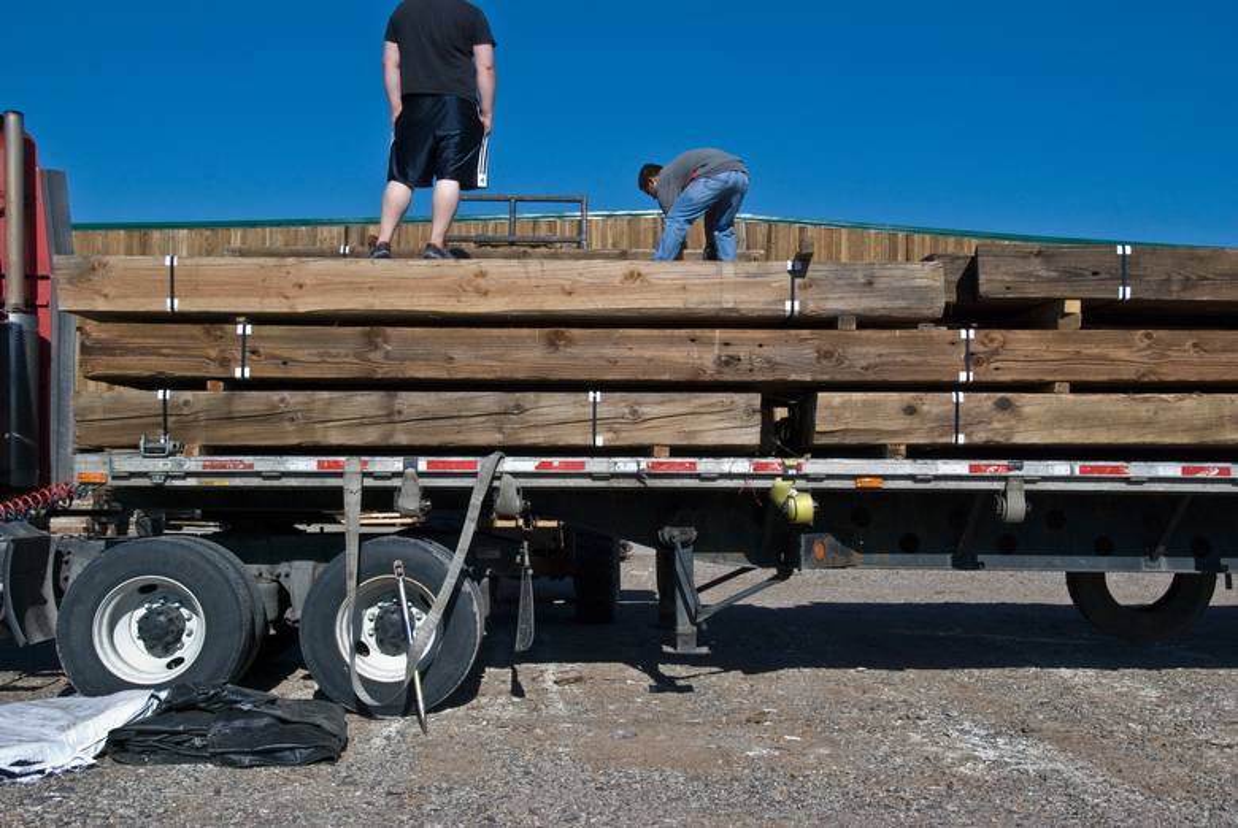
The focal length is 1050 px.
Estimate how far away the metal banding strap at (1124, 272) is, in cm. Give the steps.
Edge pixels: (1124, 243), (1126, 301)
Actual span ≈ 32.6 cm
Apparent span = √((1126 − 1124)² + (301 − 243)²) = 58 px
Depth = focal length × actual span / apparent span = 1050 × 32.6 / 58 = 590.2 cm
